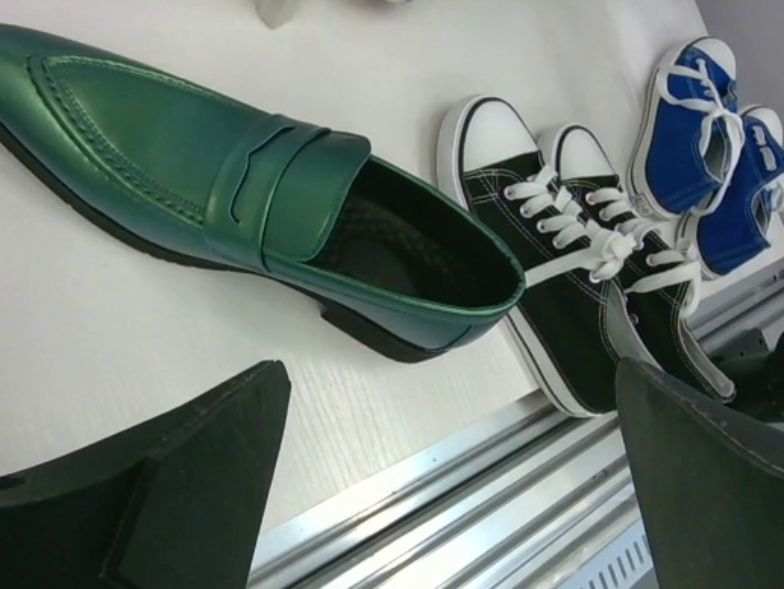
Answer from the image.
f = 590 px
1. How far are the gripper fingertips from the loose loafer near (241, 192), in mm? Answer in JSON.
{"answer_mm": 180}
